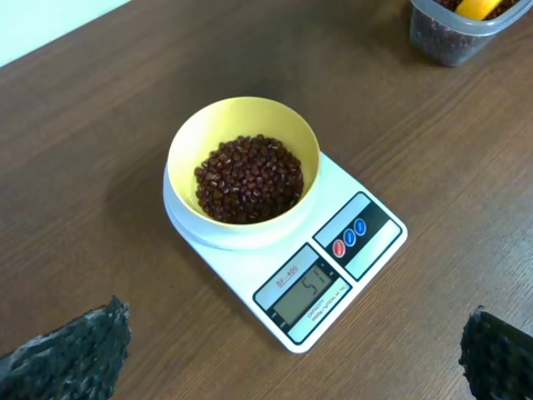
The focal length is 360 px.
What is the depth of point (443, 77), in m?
0.443
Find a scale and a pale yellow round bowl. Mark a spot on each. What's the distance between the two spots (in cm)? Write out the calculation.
Scale: pixel (299, 278), depth ≈ 30.9 cm
Pale yellow round bowl: pixel (240, 116), depth ≈ 32.1 cm
Offset in the image plane ≈ 15.1 cm
Depth offset = 32.1 - 30.9 = 1.2 cm
Straight-line distance = √(offset in the image plane² + depth offset²) = √(15.1² + 1.2²) = 15.1 cm
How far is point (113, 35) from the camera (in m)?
0.463
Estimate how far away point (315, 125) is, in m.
0.405
